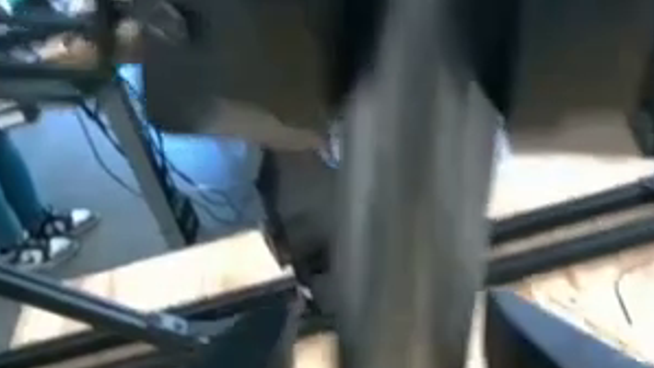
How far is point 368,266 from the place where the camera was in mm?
90

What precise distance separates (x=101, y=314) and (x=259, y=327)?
1.896 feet

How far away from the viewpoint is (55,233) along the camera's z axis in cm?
235.3

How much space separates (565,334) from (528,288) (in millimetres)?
585

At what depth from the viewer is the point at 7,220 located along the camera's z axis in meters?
2.19

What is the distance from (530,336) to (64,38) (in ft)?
0.32

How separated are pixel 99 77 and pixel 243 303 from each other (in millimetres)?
588

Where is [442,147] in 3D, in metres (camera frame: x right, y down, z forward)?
(0.014, -0.004, 0.084)

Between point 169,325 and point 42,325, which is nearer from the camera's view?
point 169,325

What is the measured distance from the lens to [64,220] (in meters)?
2.35

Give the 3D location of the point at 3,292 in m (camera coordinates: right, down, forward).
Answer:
(-0.272, 0.091, 0.598)

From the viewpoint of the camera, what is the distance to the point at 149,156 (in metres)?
1.70

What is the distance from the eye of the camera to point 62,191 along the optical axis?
8.378 feet

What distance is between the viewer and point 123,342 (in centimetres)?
70.3

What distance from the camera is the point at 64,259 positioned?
2.29 m

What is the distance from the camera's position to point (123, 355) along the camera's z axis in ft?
2.27

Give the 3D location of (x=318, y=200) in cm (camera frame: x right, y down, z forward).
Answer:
(-0.7, 1.3, 57.7)

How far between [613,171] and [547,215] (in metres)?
0.10

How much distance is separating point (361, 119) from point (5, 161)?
230.3 cm
